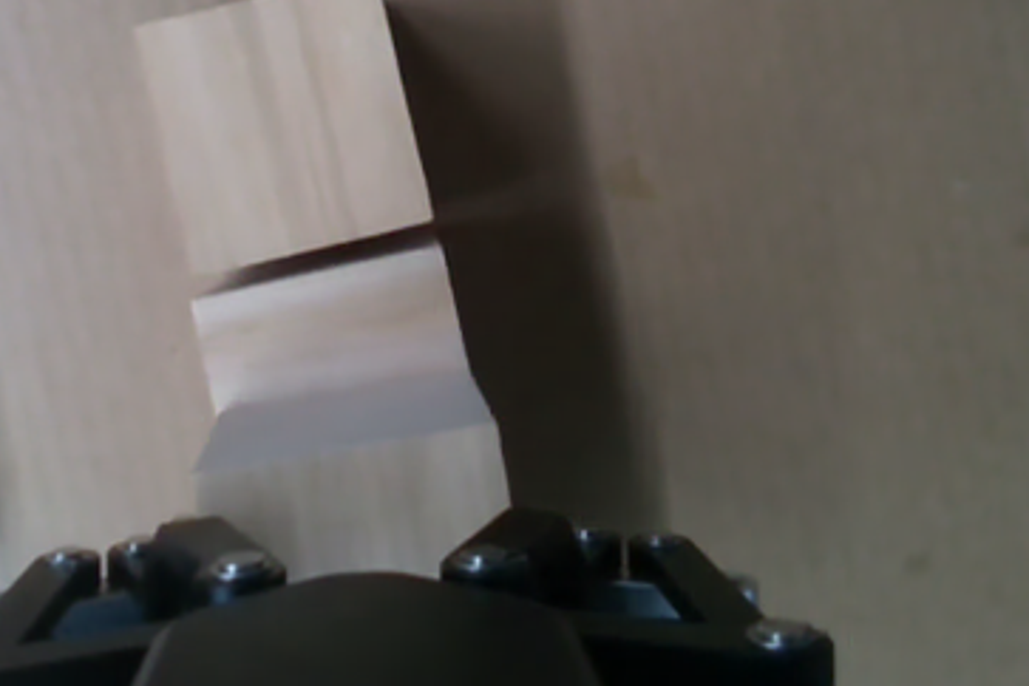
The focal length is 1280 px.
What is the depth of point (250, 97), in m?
0.294
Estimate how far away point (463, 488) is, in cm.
23.9
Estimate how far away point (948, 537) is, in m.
0.357
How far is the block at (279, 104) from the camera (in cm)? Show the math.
Real size ≈ 5.9 cm
Opposite edges: (254, 0), (314, 248)
Apparent size = sqrt((314 - 254)^2 + (248 - 0)^2) = 255 px
Distance = focal length * real size / apparent size = 1280 * 5.9 / 255 = 29.6 cm
